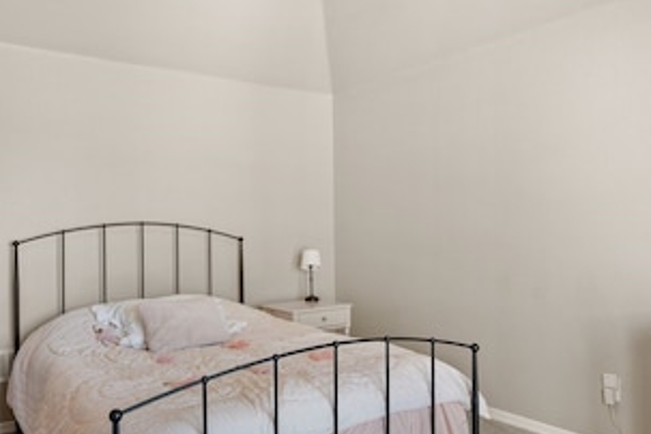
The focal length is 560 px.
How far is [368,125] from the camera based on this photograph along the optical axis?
16.5 ft

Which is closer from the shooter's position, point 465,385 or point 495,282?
point 465,385

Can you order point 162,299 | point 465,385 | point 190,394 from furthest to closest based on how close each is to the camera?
point 162,299 > point 465,385 > point 190,394

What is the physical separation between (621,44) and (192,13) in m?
2.79

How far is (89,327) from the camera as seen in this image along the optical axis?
10.9 ft

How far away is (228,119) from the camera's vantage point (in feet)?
15.5

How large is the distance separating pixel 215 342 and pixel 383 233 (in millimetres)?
2028

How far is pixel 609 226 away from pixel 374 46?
224 cm

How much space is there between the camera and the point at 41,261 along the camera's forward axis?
3733 millimetres

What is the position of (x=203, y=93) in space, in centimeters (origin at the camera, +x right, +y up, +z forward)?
(-103, 101, 457)

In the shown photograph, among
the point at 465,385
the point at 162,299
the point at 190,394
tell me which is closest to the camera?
the point at 190,394

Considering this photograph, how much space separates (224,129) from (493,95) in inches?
83.1

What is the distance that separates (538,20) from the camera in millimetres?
3768

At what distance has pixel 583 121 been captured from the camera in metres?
3.62

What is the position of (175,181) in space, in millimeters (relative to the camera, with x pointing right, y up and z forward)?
(-1221, 283, 4403)

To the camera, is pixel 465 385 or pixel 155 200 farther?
pixel 155 200

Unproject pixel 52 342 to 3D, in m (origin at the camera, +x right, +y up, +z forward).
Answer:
(-1.62, -0.74, 3.16)

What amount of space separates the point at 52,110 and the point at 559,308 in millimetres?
3643

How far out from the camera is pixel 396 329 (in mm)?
4815

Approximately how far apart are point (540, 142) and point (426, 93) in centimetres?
104

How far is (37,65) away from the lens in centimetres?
376

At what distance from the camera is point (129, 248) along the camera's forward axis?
13.6 feet

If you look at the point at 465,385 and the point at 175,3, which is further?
the point at 175,3
